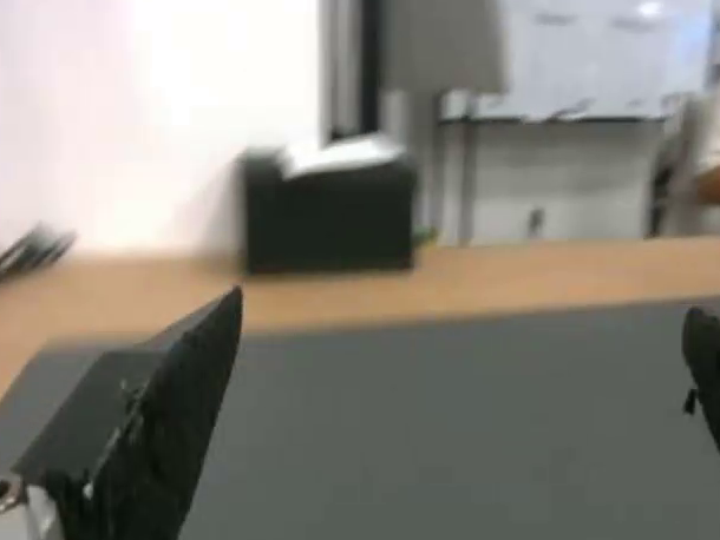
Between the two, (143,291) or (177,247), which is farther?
(177,247)

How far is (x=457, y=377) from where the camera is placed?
1.501 feet

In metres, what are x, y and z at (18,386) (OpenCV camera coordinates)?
(-0.245, 0.064, 0.433)

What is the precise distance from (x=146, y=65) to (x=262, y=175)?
0.675ft

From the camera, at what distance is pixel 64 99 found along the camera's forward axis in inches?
28.39

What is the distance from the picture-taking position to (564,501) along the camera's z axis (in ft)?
1.051

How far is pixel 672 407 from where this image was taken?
417 millimetres

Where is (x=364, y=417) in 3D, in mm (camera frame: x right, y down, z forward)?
(4, 78, 401)

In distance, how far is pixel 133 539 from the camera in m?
0.089

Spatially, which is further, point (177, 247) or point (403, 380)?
point (177, 247)

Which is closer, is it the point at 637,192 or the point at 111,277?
the point at 111,277

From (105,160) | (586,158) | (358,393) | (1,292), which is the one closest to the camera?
(358,393)

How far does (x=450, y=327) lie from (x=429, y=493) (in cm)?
23.3

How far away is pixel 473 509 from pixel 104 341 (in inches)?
13.62

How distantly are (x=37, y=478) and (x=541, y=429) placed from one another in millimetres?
358

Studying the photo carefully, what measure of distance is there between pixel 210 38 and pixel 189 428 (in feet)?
2.261

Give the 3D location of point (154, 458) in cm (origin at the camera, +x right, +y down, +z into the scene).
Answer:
(-3.3, 2.3, 9.6)

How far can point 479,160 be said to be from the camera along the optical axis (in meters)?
3.219

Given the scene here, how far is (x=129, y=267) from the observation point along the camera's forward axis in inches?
27.76

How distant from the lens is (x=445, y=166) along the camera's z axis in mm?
3134

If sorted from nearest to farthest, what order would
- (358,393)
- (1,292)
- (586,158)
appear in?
(358,393), (1,292), (586,158)

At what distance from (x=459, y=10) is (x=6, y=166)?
1424 millimetres

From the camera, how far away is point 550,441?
0.375 meters
